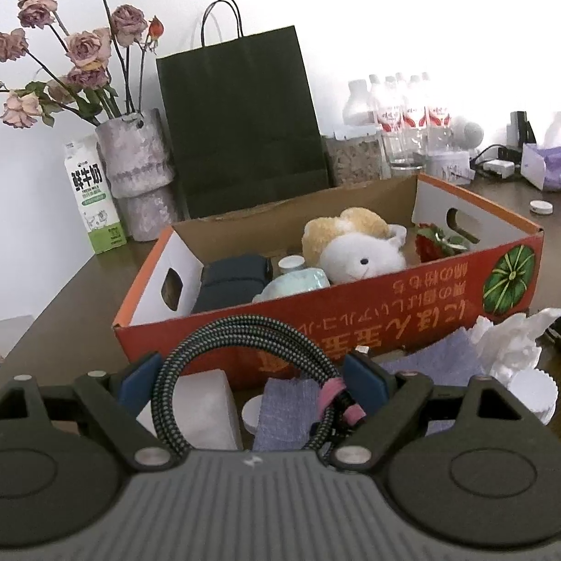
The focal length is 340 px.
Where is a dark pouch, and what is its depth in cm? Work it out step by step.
Pixel: (231, 280)
Endpoints: (200, 288), (271, 274)
Apparent size = sqrt((271 - 200)^2 + (288 - 274)^2) = 72 px
Real size ≈ 7.3 cm
Depth = focal length * real size / apparent size = 340 * 7.3 / 72 = 34.5 cm
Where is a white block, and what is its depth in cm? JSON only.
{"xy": [207, 405], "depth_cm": 18.1}
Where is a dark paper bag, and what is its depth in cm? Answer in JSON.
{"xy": [238, 125], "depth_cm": 54.7}
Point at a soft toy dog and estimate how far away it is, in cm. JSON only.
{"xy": [357, 249], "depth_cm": 29.2}
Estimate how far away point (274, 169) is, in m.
0.57
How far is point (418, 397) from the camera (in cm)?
8.1
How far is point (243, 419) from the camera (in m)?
0.20
